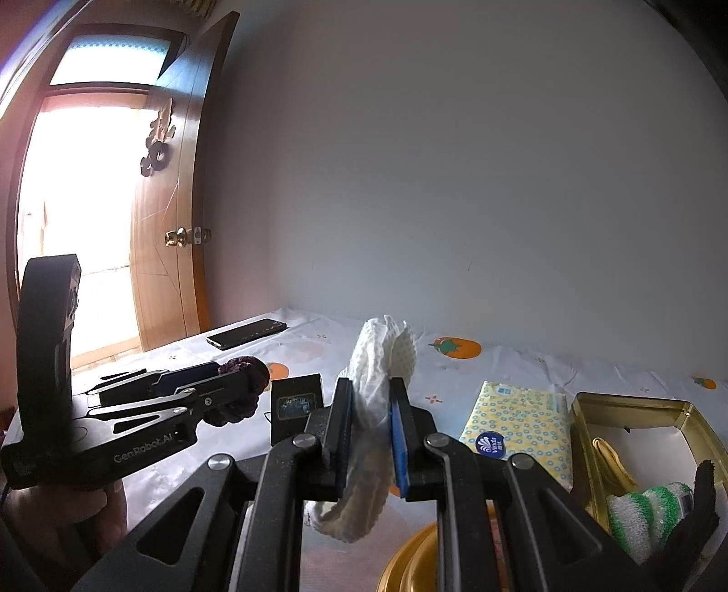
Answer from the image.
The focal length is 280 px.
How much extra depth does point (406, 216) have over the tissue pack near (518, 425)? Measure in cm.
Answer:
I'd say 34.7 centimeters.
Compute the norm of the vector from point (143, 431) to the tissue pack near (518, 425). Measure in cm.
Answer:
They're about 24.0 centimeters apart.
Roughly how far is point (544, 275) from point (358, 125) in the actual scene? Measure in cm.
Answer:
I'd say 49.9 centimeters.
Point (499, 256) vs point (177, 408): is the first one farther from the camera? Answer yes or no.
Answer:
Yes
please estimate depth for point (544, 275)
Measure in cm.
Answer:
42.3 centimeters or so.
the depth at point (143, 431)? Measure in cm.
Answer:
Approximately 8.4 centimeters.
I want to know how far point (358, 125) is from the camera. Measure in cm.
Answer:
52.6 centimeters.
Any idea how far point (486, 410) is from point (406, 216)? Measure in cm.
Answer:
Somewhere around 42.3 centimeters.
